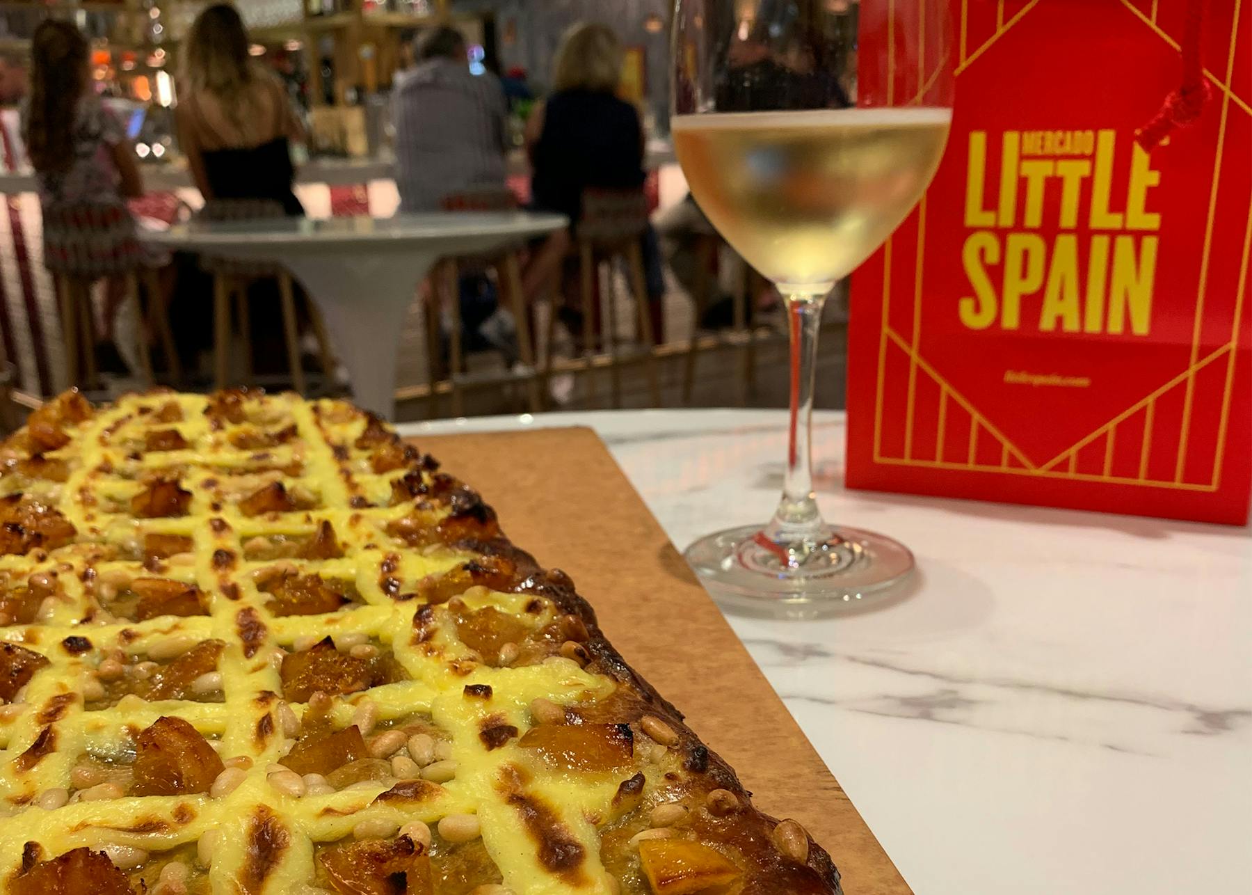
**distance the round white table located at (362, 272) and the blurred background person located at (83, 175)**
5.7 ft

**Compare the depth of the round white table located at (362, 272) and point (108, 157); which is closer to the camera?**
the round white table located at (362, 272)

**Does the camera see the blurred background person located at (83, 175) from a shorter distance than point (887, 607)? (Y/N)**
N

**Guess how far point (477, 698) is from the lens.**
6.2 ft

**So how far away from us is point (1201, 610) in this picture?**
6.8 ft

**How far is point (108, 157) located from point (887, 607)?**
11.6 ft

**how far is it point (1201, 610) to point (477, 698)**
2.9 ft

